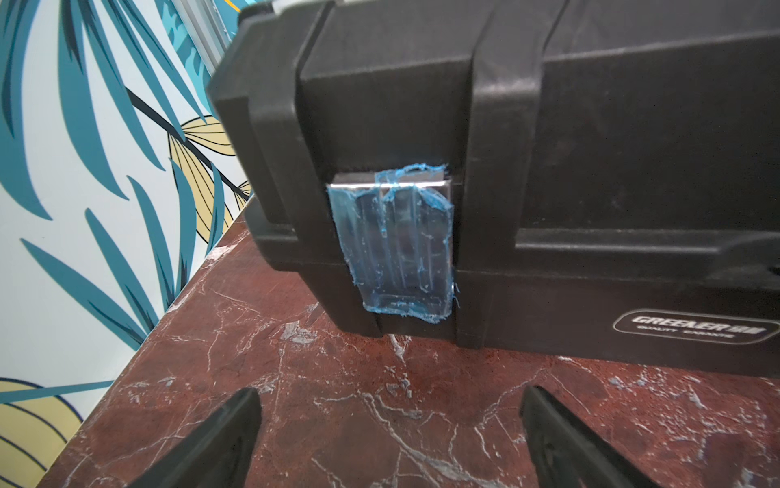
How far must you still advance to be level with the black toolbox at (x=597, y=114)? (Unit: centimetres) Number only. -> 1.9
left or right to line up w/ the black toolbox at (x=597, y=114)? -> right
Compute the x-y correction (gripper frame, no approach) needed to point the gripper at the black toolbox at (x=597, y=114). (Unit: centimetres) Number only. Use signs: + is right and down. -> [5.7, -8.4]
